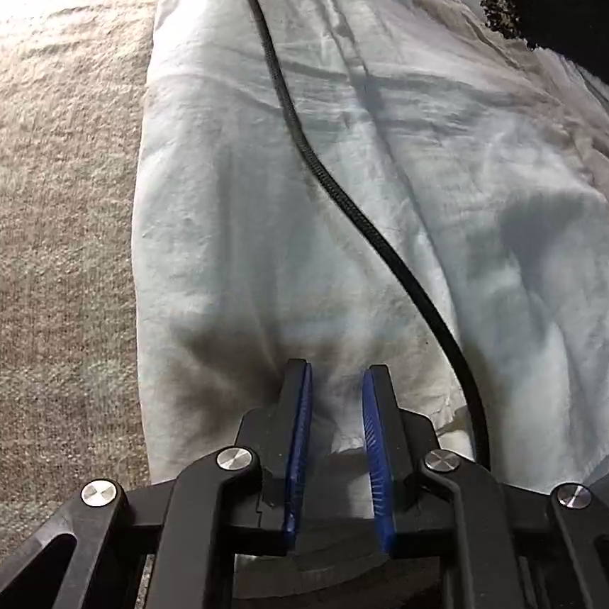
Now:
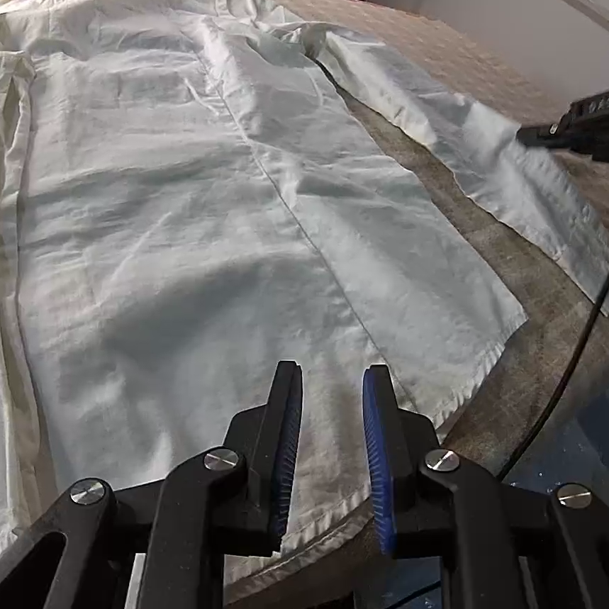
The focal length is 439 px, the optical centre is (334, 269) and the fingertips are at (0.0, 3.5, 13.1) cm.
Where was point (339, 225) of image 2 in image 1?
out of view
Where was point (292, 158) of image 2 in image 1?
[579, 117]
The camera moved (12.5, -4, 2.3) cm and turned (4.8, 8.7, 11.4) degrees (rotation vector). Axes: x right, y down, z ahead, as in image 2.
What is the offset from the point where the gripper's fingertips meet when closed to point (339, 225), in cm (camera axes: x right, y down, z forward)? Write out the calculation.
Same point in image 1: out of view, so can't triangulate
Depth by eye ≈ 22.7 cm
Right of the camera = (x - centre x) * depth / focal length = (339 - 334) * 22.7 / 439 = 0.3 cm
Down from the camera = (y - centre y) * depth / focal length = (225 - 269) * 22.7 / 439 = -2.3 cm
From the fingertips = (right, down, depth) - fingertips = (0.3, -2.3, 22.7) - (0.0, 3.5, 13.1) = (0.3, -5.8, 9.6) cm
Between the fingers? no
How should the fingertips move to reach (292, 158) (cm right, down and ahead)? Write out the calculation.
Same point in image 1: (579, 117)
Lens distortion: too large to triangulate
Depth by eye ≈ 25.2 cm
Right of the camera ≈ -2.5 cm
Down from the camera ≈ -6.6 cm
From the fingertips = (right, down, depth) - fingertips = (-2.5, -6.6, 25.2) - (0.0, 3.5, 13.1) = (-2.5, -10.1, 12.1) cm
Between the fingers? no
